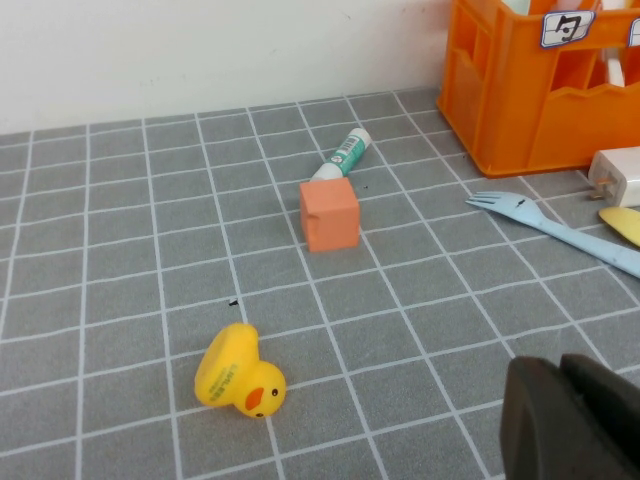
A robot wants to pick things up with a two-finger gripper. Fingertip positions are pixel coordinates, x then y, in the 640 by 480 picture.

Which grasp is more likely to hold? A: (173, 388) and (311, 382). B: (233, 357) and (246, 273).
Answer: A

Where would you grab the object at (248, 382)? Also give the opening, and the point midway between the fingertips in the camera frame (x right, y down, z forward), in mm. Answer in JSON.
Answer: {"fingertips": [[177, 395], [301, 371]], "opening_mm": 70, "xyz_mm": [-42, 76, 336]}

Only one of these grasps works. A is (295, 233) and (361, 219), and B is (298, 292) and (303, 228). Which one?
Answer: A

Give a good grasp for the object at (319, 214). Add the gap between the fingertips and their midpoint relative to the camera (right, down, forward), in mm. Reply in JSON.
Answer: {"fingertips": [[288, 230], [366, 219]], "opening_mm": 59, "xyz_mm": [9, -17, 444]}

